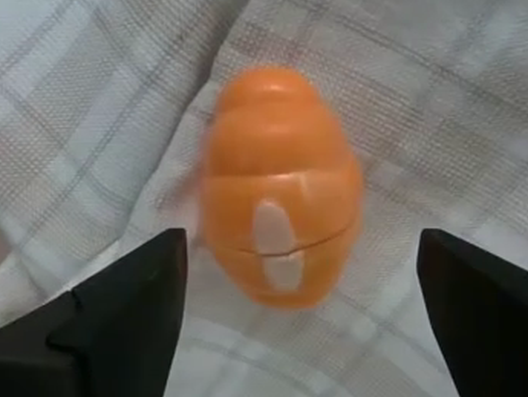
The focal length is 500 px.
Query: how far sideways is the white plaid towel seen at x=514, y=23 from the tool tip
Result: right by 5.2 cm
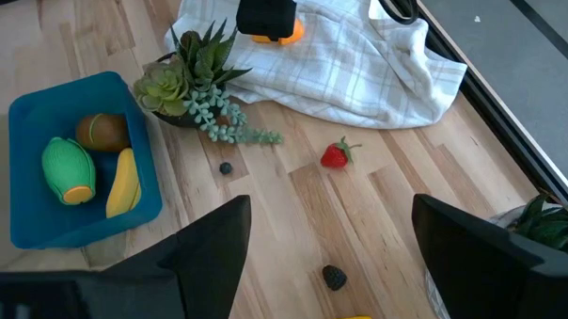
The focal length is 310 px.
Query: how far sideways is the yellow banana seen at x=124, y=196 from the tool tip
Result: left by 22.0 cm
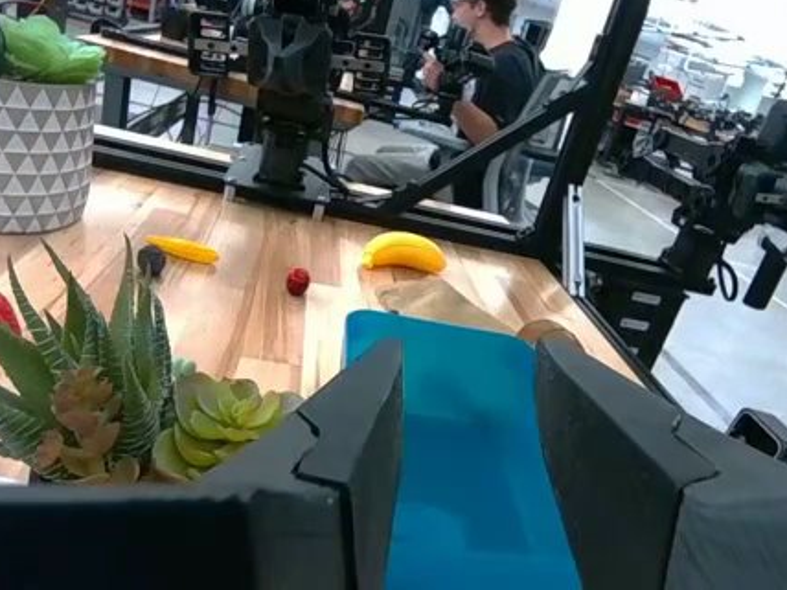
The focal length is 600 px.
Query: how far sideways is the spiky potted plant seen at x=83, y=414 from the tool tip
Result: left by 12.5 cm
